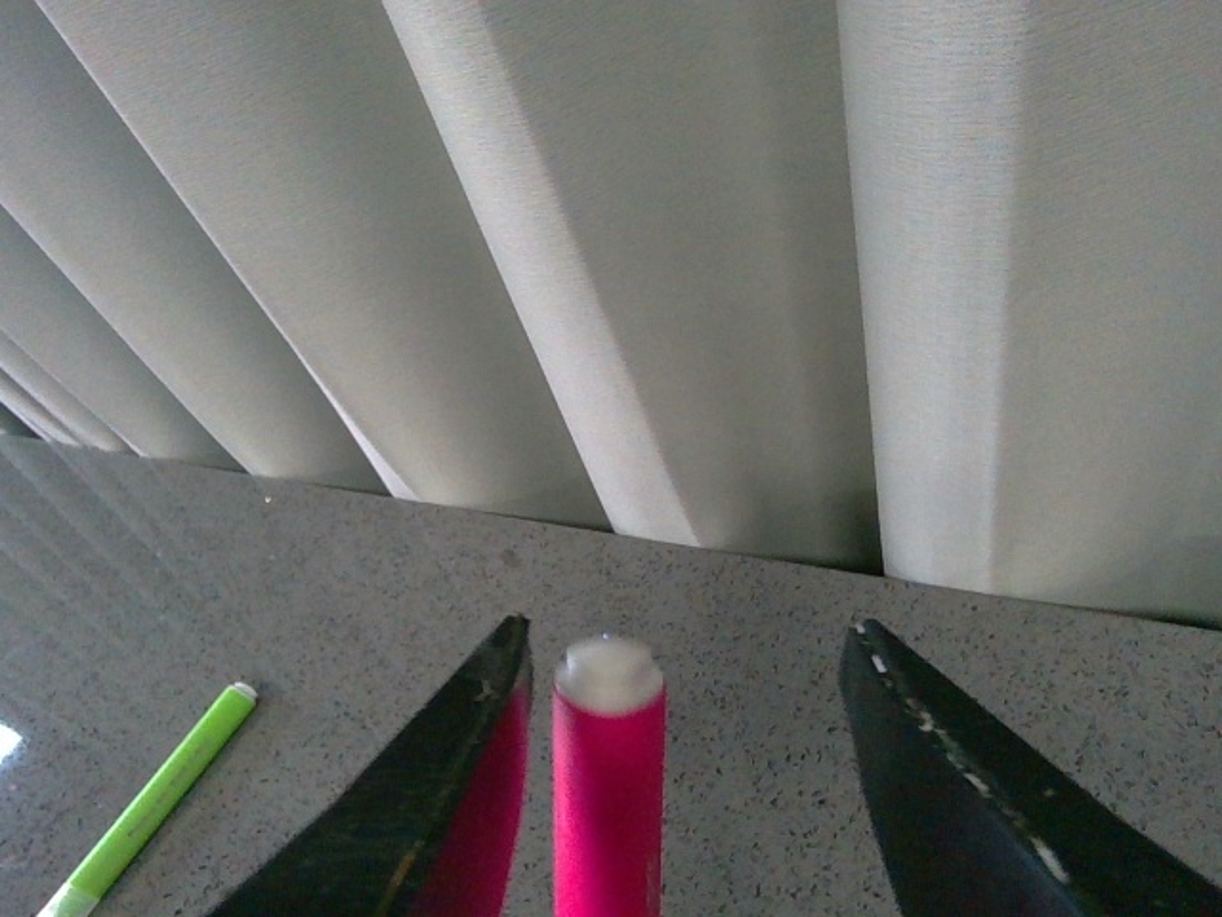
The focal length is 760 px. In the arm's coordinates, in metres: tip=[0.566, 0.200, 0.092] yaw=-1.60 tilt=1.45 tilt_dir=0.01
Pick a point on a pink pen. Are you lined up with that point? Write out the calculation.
Pink pen: at (608, 705)
Spot straight below the gripper: (673, 643)
Offset right in the picture ≈ -0.010 m
Offset up in the picture ≈ -0.008 m
Picture right, in the arm's axes = (cos(yaw), sin(yaw)) = (cos(-1.60), sin(-1.60)) = (-0.029, -1.000)
Picture up, in the arm's axes = (-sin(yaw), cos(yaw)) = (1.000, -0.029)
Move = offset right × picture right + offset up × picture up = -0.010 × (-0.029, -1.000) + (-0.008) × (1.000, -0.029) = (-0.008, 0.010) m
Goal = tip + move = (0.566, 0.200) + (-0.008, 0.010) = (0.558, 0.210) m
Distance to move = √((-0.008)² + 0.010²) = 0.013 m
Lined up (within 0.02 m)? 0.013 < 0.02, so yes
